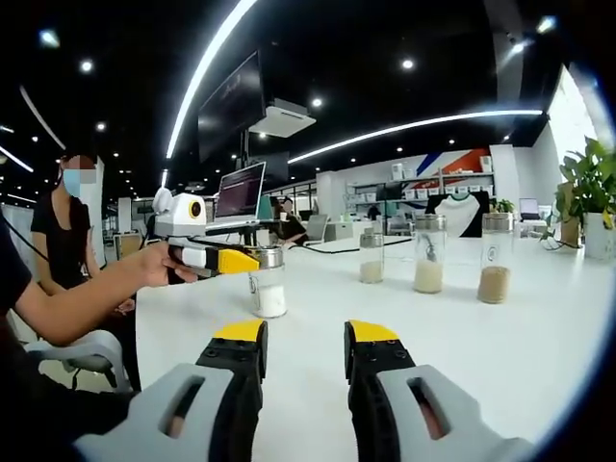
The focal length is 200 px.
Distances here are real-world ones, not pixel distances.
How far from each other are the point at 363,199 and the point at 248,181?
516.4cm

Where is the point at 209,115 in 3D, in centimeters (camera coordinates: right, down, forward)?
(-50.6, -60.6, 85.2)

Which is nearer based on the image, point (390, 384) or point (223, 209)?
point (390, 384)

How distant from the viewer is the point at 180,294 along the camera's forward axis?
30.4 cm

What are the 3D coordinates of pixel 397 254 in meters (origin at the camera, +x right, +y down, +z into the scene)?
(0.283, 0.075, 0.587)

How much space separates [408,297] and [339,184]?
5.835 metres

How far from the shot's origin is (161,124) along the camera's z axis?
9.044 ft

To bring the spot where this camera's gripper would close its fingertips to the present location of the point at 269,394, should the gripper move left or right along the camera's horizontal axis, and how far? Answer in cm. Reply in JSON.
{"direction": "left", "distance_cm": 3.7}

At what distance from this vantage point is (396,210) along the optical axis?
12.010 feet

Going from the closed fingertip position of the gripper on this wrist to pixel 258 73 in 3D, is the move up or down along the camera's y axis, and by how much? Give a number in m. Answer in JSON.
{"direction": "up", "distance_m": 0.651}

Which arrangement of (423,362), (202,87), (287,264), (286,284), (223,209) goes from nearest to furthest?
1. (423,362)
2. (286,284)
3. (287,264)
4. (223,209)
5. (202,87)

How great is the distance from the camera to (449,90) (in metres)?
2.113

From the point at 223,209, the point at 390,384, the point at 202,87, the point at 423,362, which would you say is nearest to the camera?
the point at 390,384

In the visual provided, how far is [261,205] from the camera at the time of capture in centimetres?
190.8

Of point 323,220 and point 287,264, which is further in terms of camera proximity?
point 323,220

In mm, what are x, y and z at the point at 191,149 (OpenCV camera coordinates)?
(-2782, -1960, 4072)

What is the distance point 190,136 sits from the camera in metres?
3.508

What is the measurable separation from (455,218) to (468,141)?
4559 mm

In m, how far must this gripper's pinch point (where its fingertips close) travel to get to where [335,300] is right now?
0.166

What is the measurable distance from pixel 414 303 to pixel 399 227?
14.471ft

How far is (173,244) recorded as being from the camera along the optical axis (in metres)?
0.223

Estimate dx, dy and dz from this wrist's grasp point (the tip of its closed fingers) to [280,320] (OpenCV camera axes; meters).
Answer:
(-0.042, 0.055, 0.102)

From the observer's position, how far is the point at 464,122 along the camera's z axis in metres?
2.959

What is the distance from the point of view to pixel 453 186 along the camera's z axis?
3.754 metres

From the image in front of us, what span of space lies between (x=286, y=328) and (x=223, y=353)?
15.7cm

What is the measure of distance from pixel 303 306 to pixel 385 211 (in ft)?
12.223

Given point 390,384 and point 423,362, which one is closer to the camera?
point 390,384
